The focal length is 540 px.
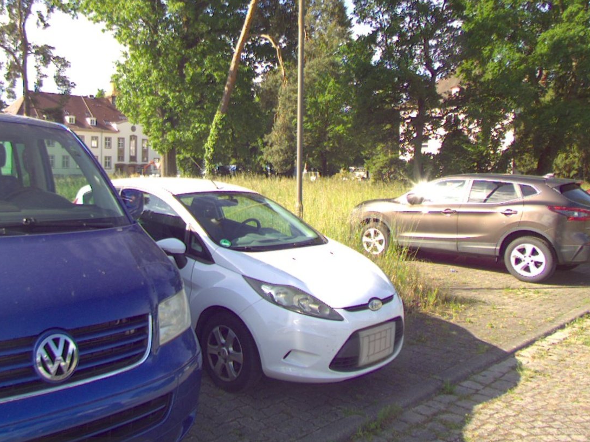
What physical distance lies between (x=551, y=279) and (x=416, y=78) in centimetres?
2923

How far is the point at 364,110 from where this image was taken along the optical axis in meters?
40.6

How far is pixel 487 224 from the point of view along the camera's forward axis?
366 inches

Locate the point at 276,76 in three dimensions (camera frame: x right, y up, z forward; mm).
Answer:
(-1144, 8216, 31411)

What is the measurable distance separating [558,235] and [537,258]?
1.75 ft

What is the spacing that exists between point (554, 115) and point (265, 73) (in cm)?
2459

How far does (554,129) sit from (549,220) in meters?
38.7

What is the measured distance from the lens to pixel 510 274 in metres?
9.21

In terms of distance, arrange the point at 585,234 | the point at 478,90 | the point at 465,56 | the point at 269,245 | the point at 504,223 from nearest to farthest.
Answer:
the point at 269,245
the point at 585,234
the point at 504,223
the point at 478,90
the point at 465,56

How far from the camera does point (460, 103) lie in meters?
40.2

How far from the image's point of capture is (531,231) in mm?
9069

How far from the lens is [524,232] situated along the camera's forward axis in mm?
9092

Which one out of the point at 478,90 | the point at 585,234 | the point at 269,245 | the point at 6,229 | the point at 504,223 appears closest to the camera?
the point at 6,229

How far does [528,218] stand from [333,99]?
2333 inches

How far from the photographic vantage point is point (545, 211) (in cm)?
869

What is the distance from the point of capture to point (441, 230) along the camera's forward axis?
9694mm

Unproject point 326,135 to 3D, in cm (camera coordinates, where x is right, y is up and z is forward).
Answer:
(354, 993, 6549)

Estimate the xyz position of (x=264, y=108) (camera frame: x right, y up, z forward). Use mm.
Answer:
(-1859, 6621, 32618)

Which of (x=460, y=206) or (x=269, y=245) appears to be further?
(x=460, y=206)

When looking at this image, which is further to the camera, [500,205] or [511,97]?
[511,97]

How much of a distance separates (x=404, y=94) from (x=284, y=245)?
35236mm

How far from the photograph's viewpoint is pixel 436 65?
44.4 m

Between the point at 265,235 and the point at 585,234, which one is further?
the point at 585,234
